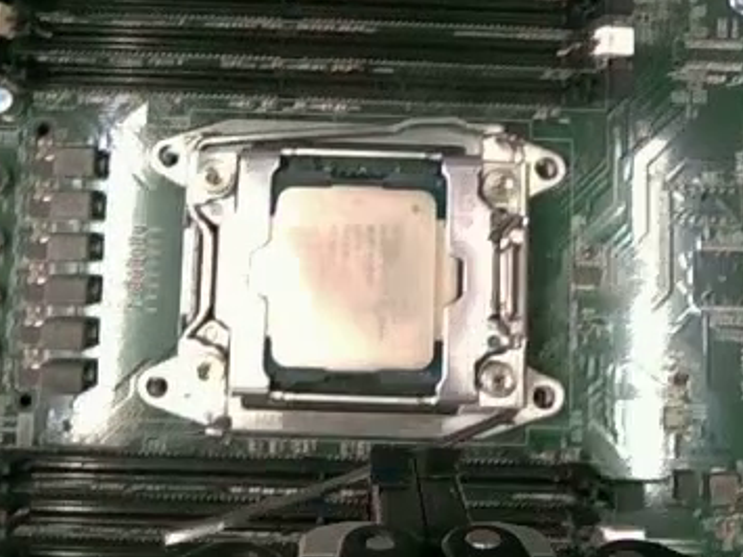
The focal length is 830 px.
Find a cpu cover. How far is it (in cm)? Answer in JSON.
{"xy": [503, 262], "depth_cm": 20.0}
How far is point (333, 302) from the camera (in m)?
0.196
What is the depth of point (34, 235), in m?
0.203
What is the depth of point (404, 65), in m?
0.209
